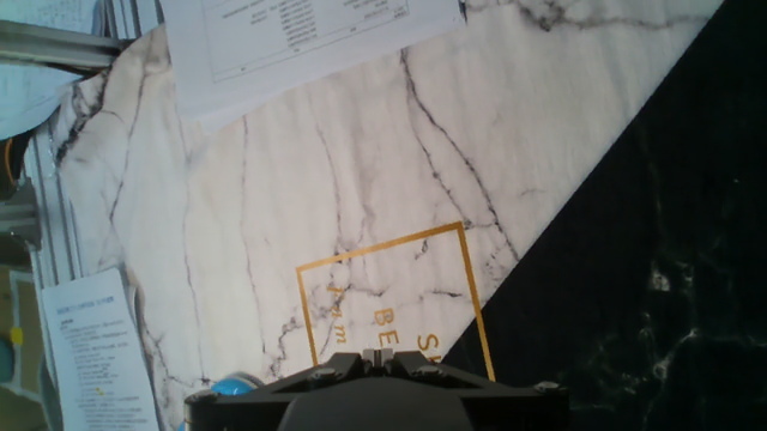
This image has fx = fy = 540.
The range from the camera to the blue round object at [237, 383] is 531 mm.
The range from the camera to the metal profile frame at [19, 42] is 489 mm.
